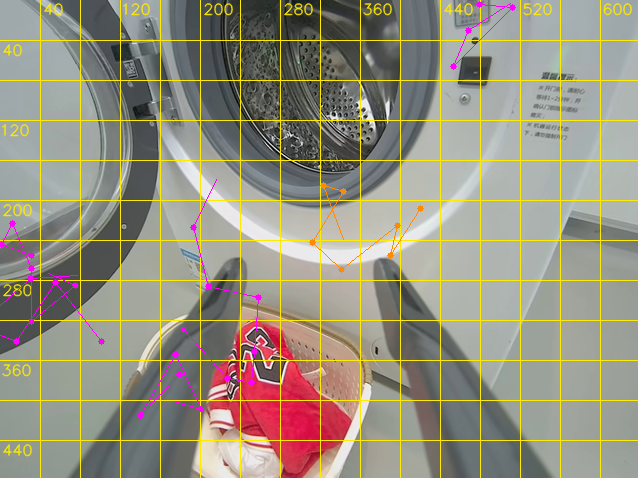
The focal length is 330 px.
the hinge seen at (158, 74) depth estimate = 40.6cm
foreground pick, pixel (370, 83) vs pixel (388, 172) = Pixel (388, 172)
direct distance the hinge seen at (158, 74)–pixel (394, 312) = 45.9cm
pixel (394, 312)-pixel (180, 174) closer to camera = Pixel (394, 312)
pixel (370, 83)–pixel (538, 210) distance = 50.5cm
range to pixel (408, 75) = 27.3cm
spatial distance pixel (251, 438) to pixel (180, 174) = 38.0cm
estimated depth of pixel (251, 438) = 38.6cm
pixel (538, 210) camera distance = 26.7cm
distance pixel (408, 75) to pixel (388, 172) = 9.3cm
